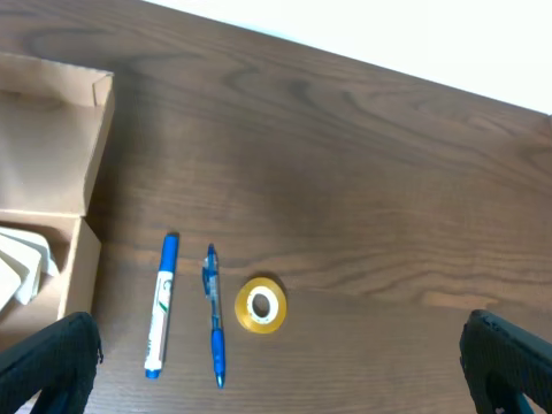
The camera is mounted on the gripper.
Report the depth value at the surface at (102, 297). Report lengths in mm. Maybe 373 millimeters.
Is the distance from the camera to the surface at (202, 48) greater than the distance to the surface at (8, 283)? yes
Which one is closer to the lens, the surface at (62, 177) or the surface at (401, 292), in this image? The surface at (62, 177) sits closer.
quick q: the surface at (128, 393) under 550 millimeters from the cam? yes
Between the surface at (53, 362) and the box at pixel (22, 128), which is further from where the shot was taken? That's the box at pixel (22, 128).
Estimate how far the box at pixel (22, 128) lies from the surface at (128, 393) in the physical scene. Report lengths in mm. Approximately 262 millimeters.
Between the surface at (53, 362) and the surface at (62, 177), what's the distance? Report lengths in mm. approx 273 millimeters
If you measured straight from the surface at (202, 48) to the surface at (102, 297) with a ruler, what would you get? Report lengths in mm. About 333 millimeters.
